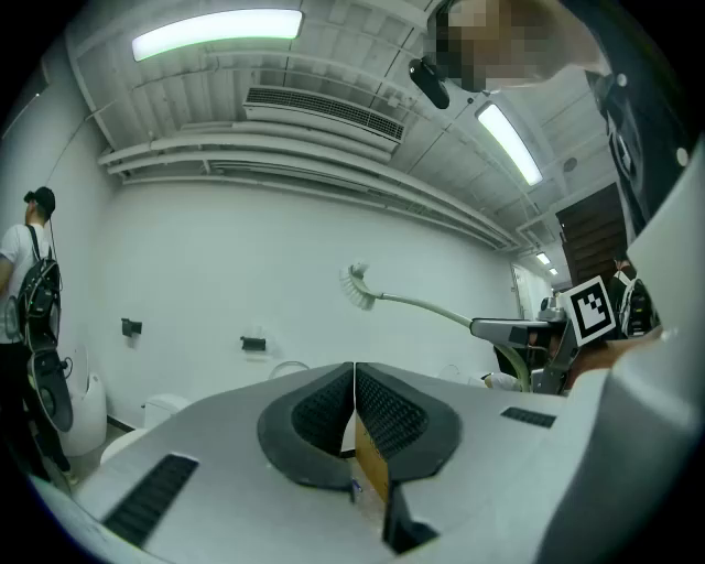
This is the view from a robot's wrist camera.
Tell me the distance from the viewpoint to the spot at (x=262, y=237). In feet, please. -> 4.4
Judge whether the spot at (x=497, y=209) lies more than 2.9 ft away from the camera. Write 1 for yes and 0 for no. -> 1
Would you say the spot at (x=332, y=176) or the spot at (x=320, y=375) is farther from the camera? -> spot at (x=332, y=176)
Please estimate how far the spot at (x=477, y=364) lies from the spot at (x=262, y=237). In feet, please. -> 9.7
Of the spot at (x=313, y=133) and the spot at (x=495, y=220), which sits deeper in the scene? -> spot at (x=495, y=220)
